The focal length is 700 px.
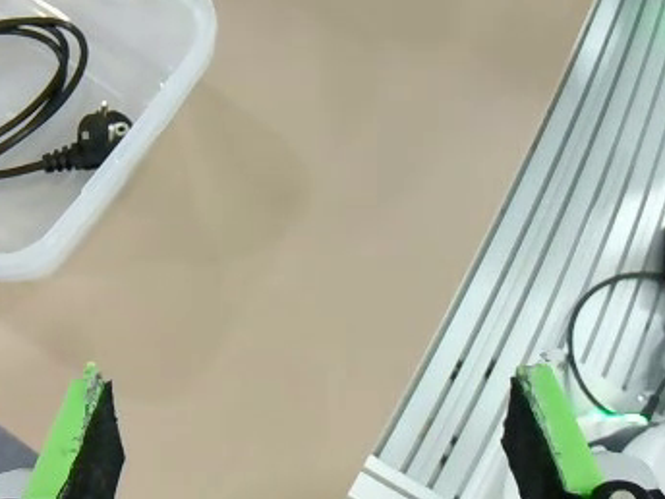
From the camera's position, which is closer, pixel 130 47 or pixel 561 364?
pixel 130 47

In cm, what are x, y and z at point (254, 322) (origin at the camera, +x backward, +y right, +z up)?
(-46.6, -5.2, -4.9)

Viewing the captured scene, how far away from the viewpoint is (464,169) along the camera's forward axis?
539mm

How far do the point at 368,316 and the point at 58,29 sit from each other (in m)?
0.298

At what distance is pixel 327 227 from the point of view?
496mm

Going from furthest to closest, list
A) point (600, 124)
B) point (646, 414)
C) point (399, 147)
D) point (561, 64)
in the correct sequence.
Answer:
point (600, 124) > point (646, 414) > point (561, 64) > point (399, 147)

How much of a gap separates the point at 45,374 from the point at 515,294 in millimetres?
456

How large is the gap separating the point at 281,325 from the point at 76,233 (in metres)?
0.168

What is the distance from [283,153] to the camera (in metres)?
0.502

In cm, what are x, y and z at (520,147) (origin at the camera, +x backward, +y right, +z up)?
(-55.8, 15.5, 8.2)

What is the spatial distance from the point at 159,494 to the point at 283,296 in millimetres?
156

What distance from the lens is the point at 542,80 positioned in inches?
22.95

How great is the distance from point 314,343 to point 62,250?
0.189 meters

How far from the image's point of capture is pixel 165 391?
43.8 cm

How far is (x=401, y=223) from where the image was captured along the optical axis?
51.2cm

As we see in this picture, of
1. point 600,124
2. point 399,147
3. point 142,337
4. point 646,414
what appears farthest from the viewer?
point 600,124

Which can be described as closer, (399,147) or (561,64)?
(399,147)

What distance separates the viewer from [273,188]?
493 mm

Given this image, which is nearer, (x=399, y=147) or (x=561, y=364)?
(x=399, y=147)

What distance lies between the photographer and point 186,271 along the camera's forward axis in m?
0.462

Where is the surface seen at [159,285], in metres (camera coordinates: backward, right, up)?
(-0.455, -0.114, -0.024)

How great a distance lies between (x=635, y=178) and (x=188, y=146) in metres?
0.538

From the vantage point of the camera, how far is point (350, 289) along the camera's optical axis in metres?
0.489
